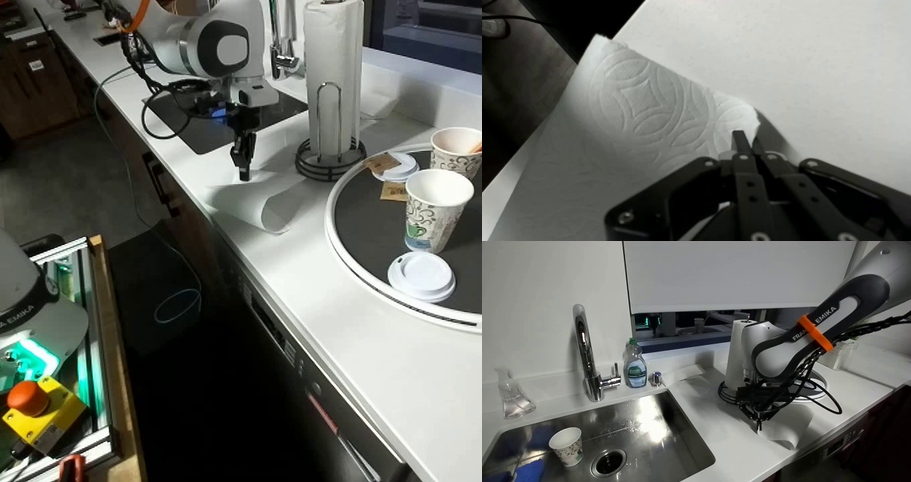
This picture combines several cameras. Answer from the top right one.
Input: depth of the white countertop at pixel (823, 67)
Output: ~15.7 centimetres
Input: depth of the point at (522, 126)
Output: ~131.4 centimetres
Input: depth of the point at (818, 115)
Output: ~16.5 centimetres
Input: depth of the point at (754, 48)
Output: ~16.2 centimetres
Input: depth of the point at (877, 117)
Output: ~15.8 centimetres
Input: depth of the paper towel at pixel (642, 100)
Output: ~17.8 centimetres
